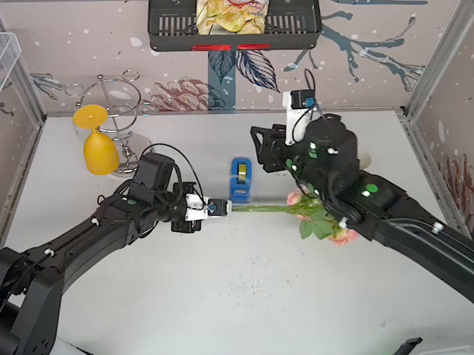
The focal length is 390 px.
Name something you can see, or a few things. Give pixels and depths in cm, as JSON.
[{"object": "yellow upside-down wine glass", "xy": [101, 154], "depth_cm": 93.9}]
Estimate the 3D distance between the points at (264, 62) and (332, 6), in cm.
24.0
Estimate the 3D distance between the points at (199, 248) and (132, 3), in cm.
64.2
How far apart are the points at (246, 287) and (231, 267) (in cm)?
5.8
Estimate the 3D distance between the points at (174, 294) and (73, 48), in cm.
71.8
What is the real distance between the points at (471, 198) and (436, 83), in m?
0.353
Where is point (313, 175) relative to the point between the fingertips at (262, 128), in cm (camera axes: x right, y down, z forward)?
5.6, 7.8, -15.4
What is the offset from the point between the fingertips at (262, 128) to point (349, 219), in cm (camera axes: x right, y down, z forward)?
9.0, 13.4, -21.5
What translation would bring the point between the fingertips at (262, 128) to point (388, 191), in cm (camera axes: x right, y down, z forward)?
14.6, 9.7, -20.8
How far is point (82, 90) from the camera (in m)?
0.972
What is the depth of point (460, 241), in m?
0.480
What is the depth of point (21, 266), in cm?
48.3
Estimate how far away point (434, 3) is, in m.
1.002
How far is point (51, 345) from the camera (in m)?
0.483
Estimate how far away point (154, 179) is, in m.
0.690
